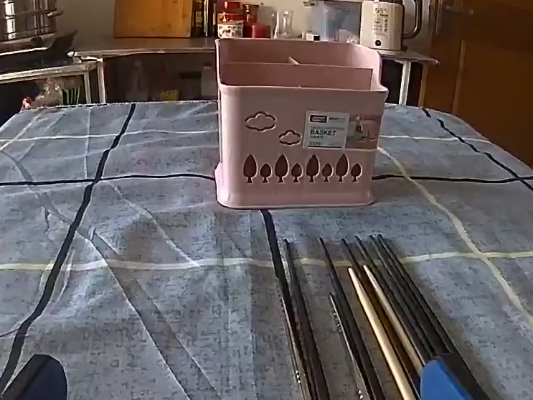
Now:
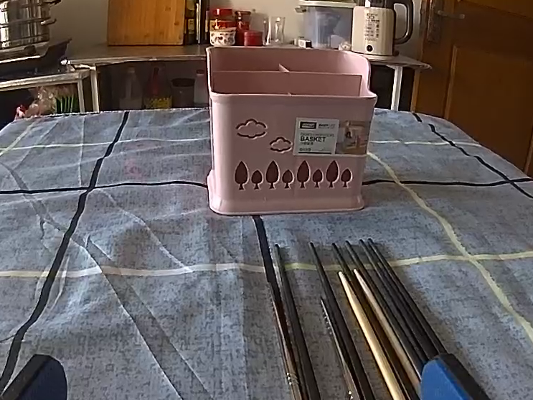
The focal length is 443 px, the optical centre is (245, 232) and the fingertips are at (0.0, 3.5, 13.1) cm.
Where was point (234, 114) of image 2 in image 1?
[244, 106]
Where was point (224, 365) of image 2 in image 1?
[231, 362]
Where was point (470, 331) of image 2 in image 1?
[481, 329]
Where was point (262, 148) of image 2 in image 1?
[272, 141]
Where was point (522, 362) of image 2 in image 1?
out of view
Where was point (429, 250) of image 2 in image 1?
[439, 247]
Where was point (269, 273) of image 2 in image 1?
[277, 268]
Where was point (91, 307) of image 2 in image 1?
[96, 301]
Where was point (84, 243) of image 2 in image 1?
[89, 236]
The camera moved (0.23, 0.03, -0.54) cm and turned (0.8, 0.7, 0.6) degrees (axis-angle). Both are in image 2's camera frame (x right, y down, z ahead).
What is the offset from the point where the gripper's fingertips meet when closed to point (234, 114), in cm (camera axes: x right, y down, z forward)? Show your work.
Match in image 1: (244, 106)
Lens distortion: small
With the camera's turn undone = (244, 106) rotated by (-0.8, -0.7, -0.6) degrees = (237, 113)
Disparity in x = 237 - 234 = 3 px, too small to triangulate
Depth by eye ≈ 36.0 cm
Right of the camera ≈ -0.8 cm
Down from the camera ≈ -9.8 cm
From the fingertips = (right, down, depth) - fingertips = (-0.8, -9.8, 36.0) - (0.0, 3.5, 13.1) = (-0.8, -13.3, 22.9) cm
Between the fingers? no
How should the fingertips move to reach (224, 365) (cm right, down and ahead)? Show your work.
Match in image 1: (231, 362)
Lens distortion: small
With the camera's turn undone = (231, 362) rotated by (-0.8, -0.7, -0.6) degrees = (227, 369)
Disparity in y = 369 - 365 = 4 px, too small to triangulate
Depth by eye ≈ 23.9 cm
Right of the camera ≈ -1.2 cm
Down from the camera ≈ 7.5 cm
From the fingertips = (right, down, depth) - fingertips = (-1.2, 7.5, 23.9) - (0.0, 3.5, 13.1) = (-1.2, 4.0, 10.8) cm
Between the fingers? no
